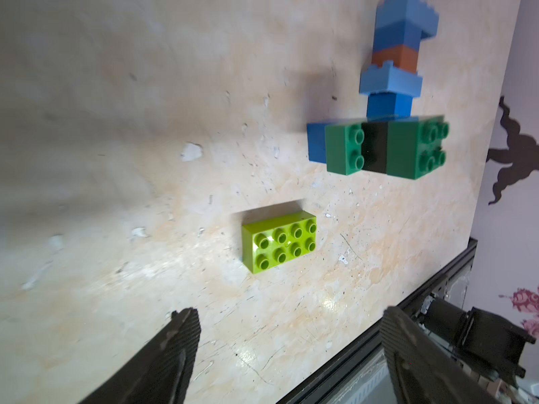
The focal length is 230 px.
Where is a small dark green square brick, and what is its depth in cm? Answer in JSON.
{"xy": [344, 136], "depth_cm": 14.8}
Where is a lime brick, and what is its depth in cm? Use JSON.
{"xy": [279, 239], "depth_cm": 17.9}
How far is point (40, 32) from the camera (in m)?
0.098
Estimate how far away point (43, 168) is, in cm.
10.7
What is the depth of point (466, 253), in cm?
59.9
